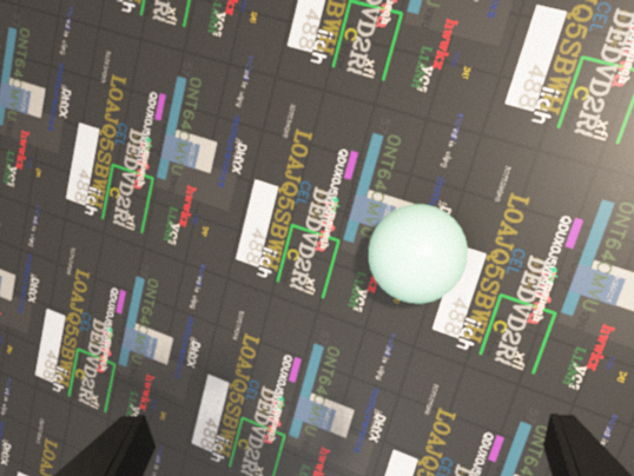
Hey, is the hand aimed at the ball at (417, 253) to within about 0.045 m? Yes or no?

no

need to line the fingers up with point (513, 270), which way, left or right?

right

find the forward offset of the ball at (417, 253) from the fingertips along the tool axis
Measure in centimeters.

approximately 21.0 cm

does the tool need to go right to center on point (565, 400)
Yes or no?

yes

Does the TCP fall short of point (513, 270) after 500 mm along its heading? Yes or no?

no

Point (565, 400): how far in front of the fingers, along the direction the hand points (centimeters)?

approximately 19.9 cm

